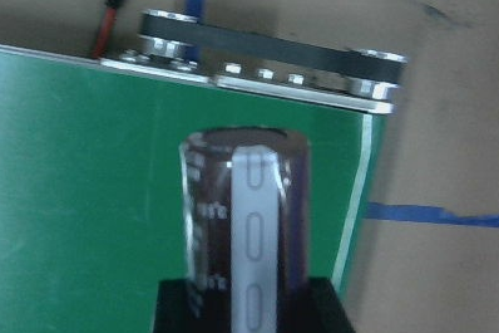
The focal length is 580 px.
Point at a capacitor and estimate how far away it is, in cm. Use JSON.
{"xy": [245, 175], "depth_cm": 12.4}
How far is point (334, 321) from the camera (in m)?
0.127
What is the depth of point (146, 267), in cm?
25.3
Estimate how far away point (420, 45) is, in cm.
31.5
